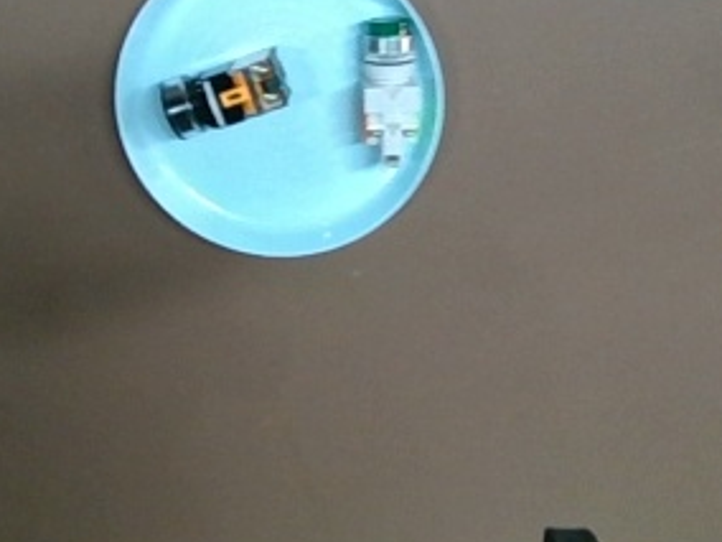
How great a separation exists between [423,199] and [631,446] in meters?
0.23

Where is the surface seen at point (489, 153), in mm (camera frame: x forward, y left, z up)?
(584, -75, 70)

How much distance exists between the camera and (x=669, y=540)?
2.311 ft

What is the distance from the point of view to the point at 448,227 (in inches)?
23.75

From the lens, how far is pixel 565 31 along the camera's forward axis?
55.5cm

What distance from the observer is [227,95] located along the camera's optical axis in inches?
21.05

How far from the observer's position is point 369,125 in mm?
540

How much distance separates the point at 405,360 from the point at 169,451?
0.17 metres

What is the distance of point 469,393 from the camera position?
65.2 centimetres

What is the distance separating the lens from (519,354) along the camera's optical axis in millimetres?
641

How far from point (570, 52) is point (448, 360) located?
20.9cm

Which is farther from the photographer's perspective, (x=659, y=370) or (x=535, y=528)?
(x=535, y=528)

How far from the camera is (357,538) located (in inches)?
27.50

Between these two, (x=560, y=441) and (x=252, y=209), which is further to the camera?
(x=560, y=441)

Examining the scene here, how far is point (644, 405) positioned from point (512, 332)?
10.4cm

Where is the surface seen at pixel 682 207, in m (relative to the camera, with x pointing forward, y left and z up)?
(0.602, -0.194, 0.039)

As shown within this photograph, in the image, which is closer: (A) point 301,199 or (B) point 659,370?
(A) point 301,199
